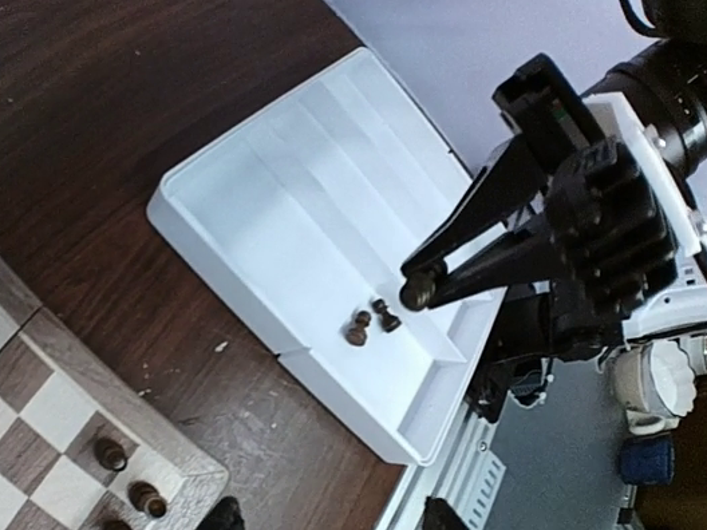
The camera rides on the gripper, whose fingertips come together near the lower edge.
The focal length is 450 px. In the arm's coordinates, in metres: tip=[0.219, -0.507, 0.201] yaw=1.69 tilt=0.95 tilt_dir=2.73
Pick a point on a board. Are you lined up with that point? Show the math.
Board: at (3, 406)
Going straight down, the gripper lands at: (159, 469)
Offset right in the image ~ -0.087 m
Offset up in the image ~ 0.022 m
Image right, in the arm's axes = (cos(yaw), sin(yaw)) = (cos(1.69), sin(1.69)) = (-0.119, 0.993)
Image up, in the arm's axes = (-sin(yaw), cos(yaw)) = (-0.993, -0.119)
Move = offset right * image right + offset up * image up = -0.087 * (-0.119, 0.993) + 0.022 * (-0.993, -0.119) = (-0.011, -0.089) m
Goal = tip + move = (0.219, -0.507) + (-0.011, -0.089) = (0.208, -0.596) m
Distance to move = sqrt((-0.011)**2 + (-0.089)**2) = 0.090 m
Lined up (within 0.02 m)? 0.090 >= 0.02, so no
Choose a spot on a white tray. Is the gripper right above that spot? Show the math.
White tray: at (297, 213)
Going straight down, the gripper lands at: (159, 469)
Offset right in the image ~ 0.091 m
Offset up in the image ~ 0.189 m
Image right, in the arm's axes = (cos(yaw), sin(yaw)) = (cos(1.69), sin(1.69)) = (-0.119, 0.993)
Image up, in the arm's axes = (-sin(yaw), cos(yaw)) = (-0.993, -0.119)
Move = offset right * image right + offset up * image up = 0.091 * (-0.119, 0.993) + 0.189 * (-0.993, -0.119) = (-0.199, 0.068) m
Goal = tip + move = (0.219, -0.507) + (-0.199, 0.068) = (0.020, -0.439) m
Distance to move = sqrt((-0.199)**2 + 0.068**2) = 0.210 m
Lined up (within 0.02 m)? 0.210 >= 0.02, so no
